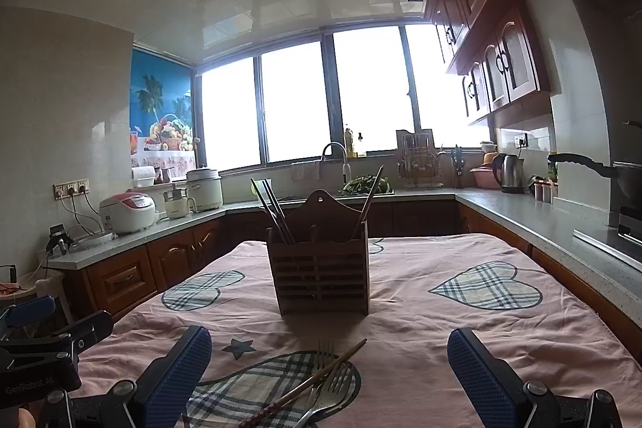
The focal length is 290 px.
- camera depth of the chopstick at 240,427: 0.21 meters
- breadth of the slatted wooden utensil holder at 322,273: 0.15 meters
